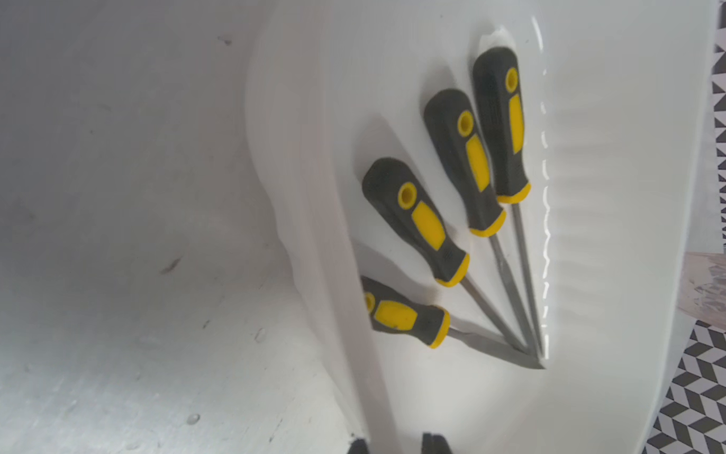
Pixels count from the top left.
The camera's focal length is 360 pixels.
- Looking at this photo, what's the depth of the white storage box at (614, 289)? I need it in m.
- That's 0.186 meters.
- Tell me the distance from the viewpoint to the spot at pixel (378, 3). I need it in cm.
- About 11.3 centimeters.
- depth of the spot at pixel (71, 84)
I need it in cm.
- Its depth is about 8.1 centimeters.
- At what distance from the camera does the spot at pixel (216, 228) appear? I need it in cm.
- Its depth is about 10.4 centimeters.
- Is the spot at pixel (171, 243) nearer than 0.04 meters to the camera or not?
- no
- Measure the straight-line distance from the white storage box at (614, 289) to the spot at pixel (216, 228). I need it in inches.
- Straight line: 7.8 inches.
